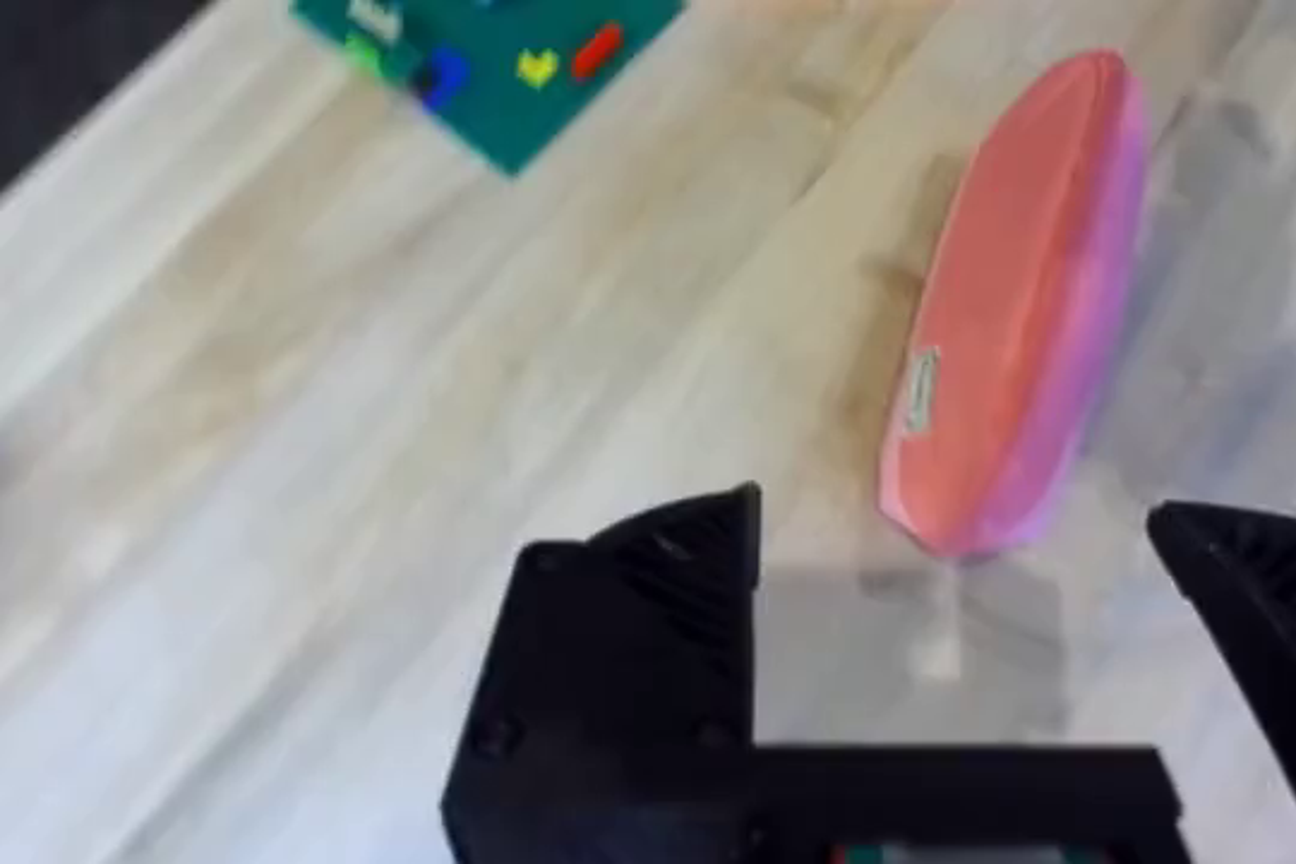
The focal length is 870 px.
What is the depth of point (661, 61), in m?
0.45
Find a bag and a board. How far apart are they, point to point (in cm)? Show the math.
Bag: pixel (1021, 303), depth ≈ 32.4 cm
Board: pixel (493, 58), depth ≈ 44.5 cm
Offset in the image plane ≈ 27.3 cm
Depth offset = 44.5 − 32.4 = 12.1 cm
Total distance = √(offset in the image plane² + depth offset²) = √(27.3² + 12.1²) = 29.9 cm
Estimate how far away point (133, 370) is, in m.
0.41
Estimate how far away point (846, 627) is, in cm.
38.7
